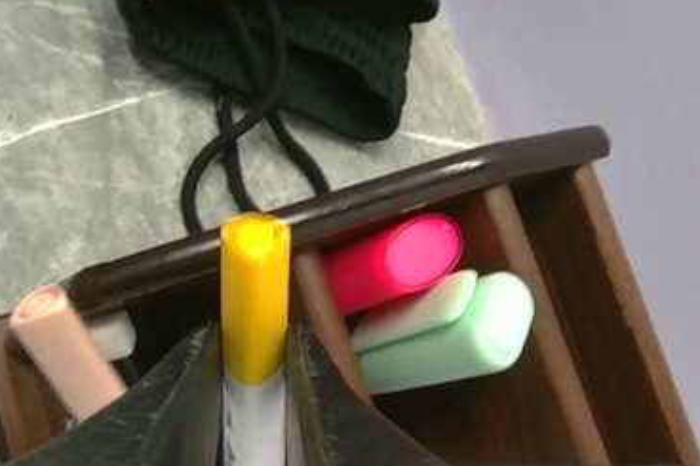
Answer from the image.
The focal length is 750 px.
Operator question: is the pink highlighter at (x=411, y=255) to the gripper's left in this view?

no

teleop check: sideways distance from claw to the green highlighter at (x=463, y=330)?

right: 4.5 centimeters

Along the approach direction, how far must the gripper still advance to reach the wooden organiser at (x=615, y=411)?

1.0 centimeters

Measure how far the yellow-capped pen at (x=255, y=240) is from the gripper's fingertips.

2.7 centimeters

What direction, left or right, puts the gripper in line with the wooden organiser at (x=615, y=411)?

right

